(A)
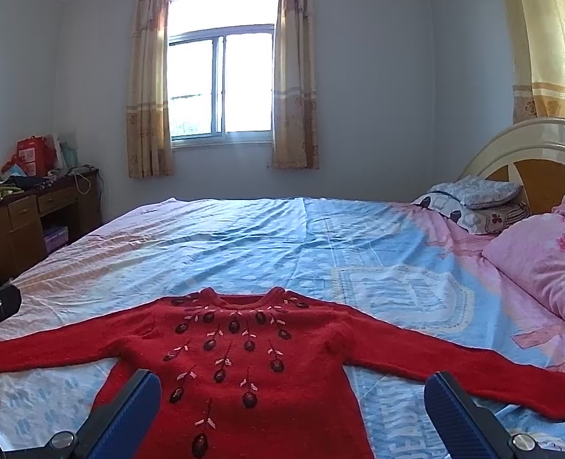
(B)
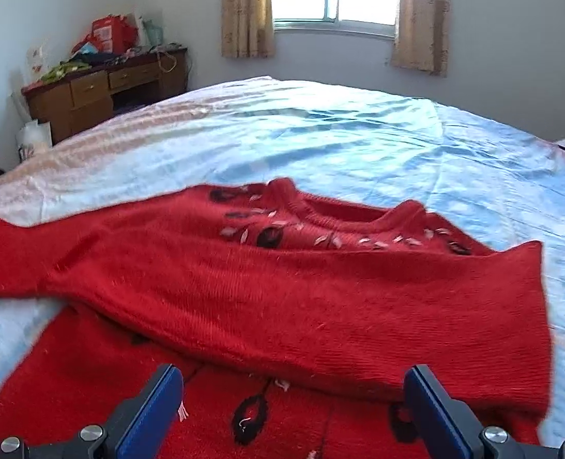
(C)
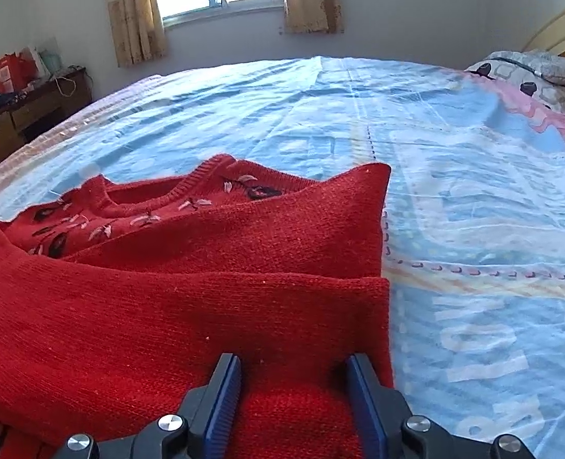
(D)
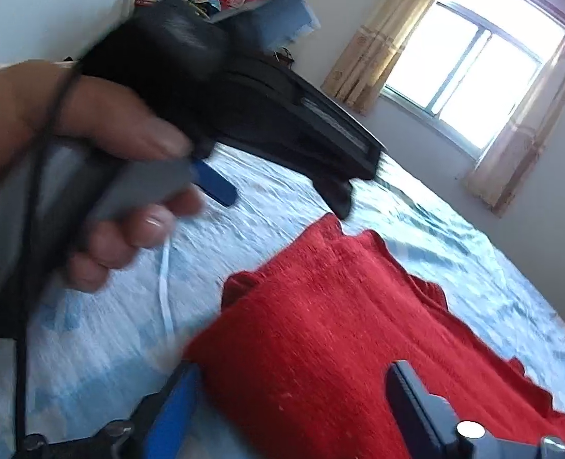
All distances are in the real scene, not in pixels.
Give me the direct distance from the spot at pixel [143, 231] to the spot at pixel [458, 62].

The distance of the spot at pixel [143, 231] from the spot at pixel [458, 62] is about 2.39 m.

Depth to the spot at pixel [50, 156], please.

The distance between the lens and the spot at pixel [50, 156] is 0.09 m.

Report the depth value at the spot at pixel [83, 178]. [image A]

The spot at pixel [83, 178] appears at a camera distance of 2.19 m.

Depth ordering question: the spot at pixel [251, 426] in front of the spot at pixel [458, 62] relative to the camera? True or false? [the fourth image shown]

True

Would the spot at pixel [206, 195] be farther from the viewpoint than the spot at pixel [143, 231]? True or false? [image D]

True

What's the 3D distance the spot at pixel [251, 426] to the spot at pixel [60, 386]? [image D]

Measured point to point, the spot at pixel [251, 426] and the spot at pixel [60, 386] are 0.08 m apart.

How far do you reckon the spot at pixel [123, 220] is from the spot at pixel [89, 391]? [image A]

The spot at pixel [123, 220] and the spot at pixel [89, 391] are 1.13 m apart.

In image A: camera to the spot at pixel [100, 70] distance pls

Measured from the camera, the spot at pixel [100, 70] is 2.21 m away.

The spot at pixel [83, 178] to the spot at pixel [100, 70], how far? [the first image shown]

The Euclidean distance from the spot at pixel [83, 178] to the spot at pixel [100, 70] measures 0.99 m.

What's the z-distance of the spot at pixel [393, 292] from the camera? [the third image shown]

The distance from the camera to the spot at pixel [393, 292] is 0.16 m.

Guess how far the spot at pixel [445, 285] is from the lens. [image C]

From the look of it, the spot at pixel [445, 285] is 0.16 m from the camera.

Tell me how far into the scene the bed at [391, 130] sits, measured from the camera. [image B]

The depth at the bed at [391, 130] is 0.61 m.

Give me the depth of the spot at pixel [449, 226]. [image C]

In camera coordinates, the spot at pixel [449, 226] has a depth of 0.20 m.

